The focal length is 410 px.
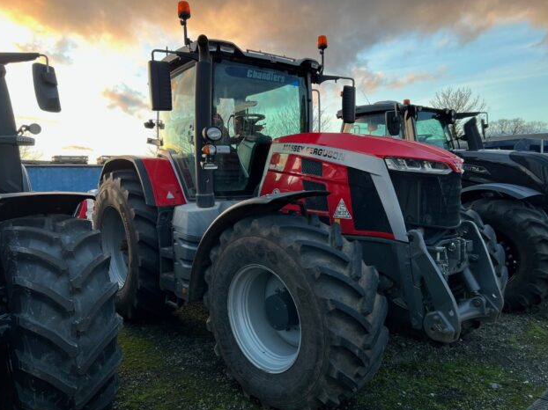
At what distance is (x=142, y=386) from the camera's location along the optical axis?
9.26 ft

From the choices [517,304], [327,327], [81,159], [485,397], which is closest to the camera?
[327,327]

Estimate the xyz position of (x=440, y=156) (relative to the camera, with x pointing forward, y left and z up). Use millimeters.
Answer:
(2806, -1142, 335)

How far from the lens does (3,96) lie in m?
2.49

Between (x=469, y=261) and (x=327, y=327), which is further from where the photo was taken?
(x=469, y=261)

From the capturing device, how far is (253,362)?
2.65 metres

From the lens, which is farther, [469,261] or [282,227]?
[469,261]

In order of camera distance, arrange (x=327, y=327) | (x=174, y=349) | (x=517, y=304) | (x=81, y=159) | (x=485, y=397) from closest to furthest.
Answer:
(x=327, y=327) → (x=485, y=397) → (x=174, y=349) → (x=517, y=304) → (x=81, y=159)

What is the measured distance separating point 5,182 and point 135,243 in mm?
1331

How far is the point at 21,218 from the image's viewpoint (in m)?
2.17

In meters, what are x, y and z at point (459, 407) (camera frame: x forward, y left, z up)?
(2.64, -1.19, -1.31)

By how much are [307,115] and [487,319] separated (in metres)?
2.29

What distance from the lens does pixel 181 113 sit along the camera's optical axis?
12.3 feet

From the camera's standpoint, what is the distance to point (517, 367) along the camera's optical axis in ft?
10.5

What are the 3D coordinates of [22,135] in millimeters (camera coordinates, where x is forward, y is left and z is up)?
(2550, 1567, 436)

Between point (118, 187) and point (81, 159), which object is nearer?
point (118, 187)

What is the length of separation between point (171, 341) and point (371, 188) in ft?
7.05

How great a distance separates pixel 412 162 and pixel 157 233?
7.37 ft

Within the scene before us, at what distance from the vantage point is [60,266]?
1.90m

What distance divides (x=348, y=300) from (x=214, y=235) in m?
1.10

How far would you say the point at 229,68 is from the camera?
3.44 metres

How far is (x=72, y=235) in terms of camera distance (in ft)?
6.98

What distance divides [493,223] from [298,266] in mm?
3193
